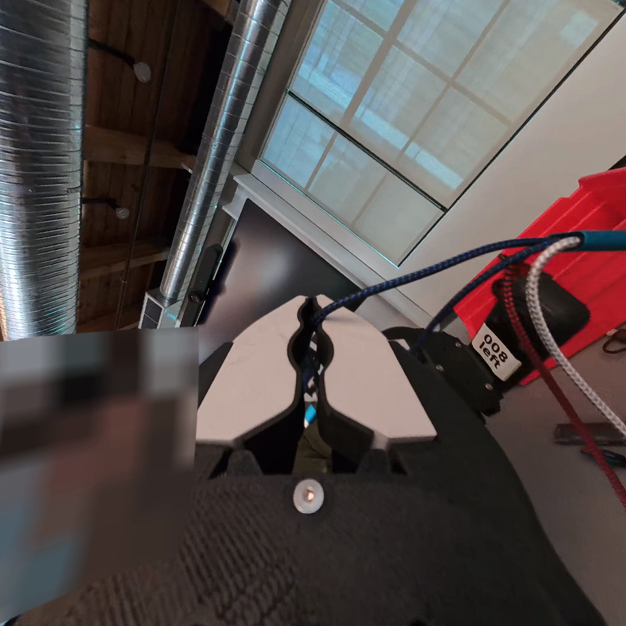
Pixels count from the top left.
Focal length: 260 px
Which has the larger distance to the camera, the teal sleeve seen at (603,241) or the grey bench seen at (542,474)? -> the grey bench
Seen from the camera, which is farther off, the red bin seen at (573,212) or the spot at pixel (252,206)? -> the spot at pixel (252,206)
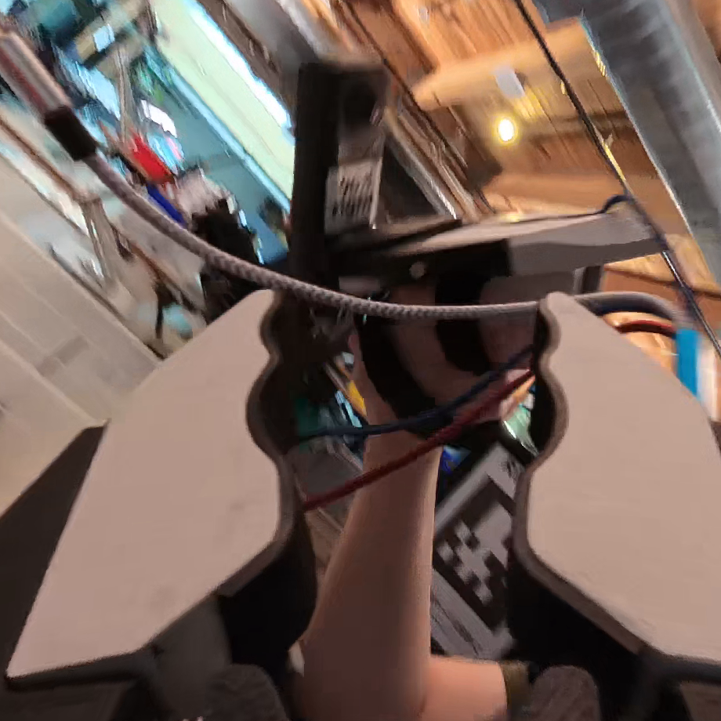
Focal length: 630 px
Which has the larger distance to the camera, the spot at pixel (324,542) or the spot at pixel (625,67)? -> the spot at pixel (625,67)
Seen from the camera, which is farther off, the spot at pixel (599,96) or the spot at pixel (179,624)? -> the spot at pixel (599,96)
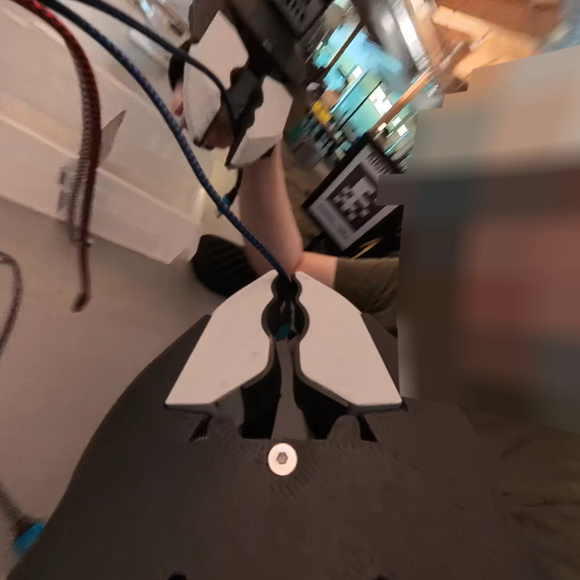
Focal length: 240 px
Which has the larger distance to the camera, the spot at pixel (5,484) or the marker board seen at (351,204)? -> the marker board seen at (351,204)
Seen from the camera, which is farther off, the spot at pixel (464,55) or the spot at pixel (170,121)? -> the spot at pixel (464,55)
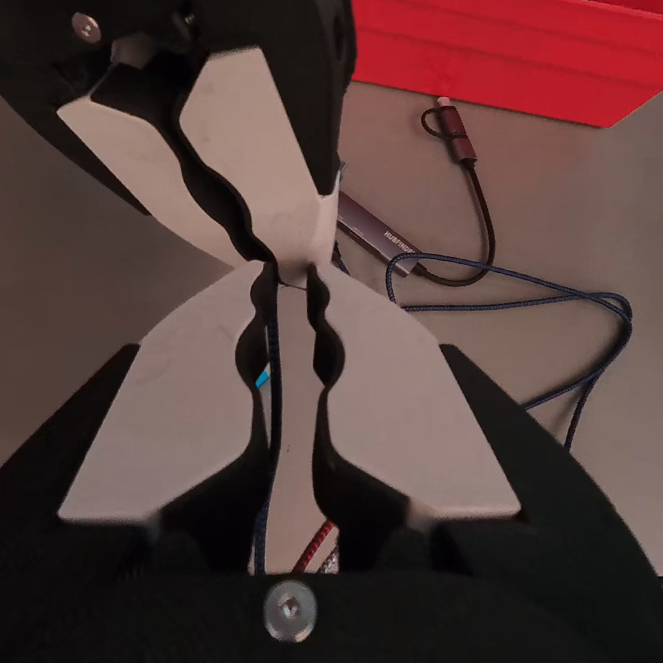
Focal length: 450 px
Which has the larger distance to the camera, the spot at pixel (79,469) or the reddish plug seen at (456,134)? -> the reddish plug seen at (456,134)
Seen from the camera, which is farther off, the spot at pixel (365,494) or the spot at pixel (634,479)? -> the spot at pixel (634,479)
